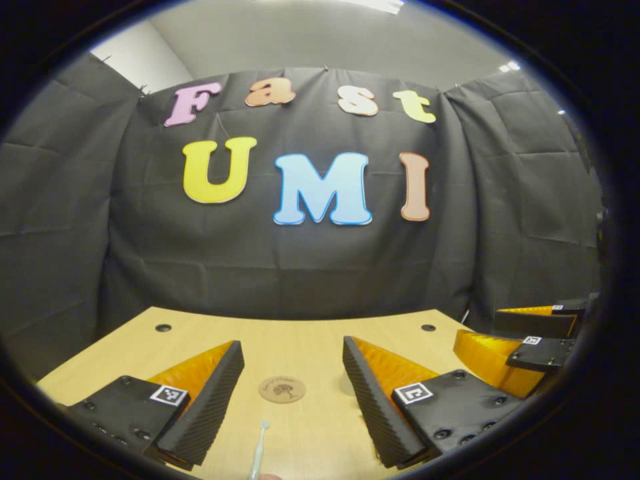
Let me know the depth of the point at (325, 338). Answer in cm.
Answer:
57.2 centimeters from the camera.
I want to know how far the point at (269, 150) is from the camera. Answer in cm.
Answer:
Somewhere near 71.8 centimeters.
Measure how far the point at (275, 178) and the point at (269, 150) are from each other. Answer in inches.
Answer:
Best guess: 5.2 inches.
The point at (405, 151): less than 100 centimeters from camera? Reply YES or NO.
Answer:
YES.
